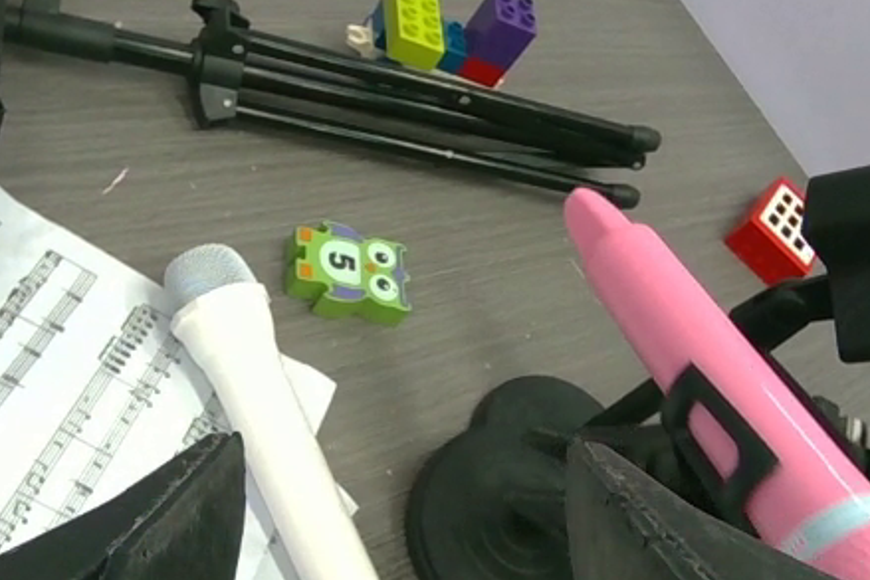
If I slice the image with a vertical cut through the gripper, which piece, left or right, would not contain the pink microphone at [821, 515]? left
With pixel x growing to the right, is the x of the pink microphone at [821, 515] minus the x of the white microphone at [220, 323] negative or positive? positive
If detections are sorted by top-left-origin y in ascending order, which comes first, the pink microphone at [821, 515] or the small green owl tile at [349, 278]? the small green owl tile
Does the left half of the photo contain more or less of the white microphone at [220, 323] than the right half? more
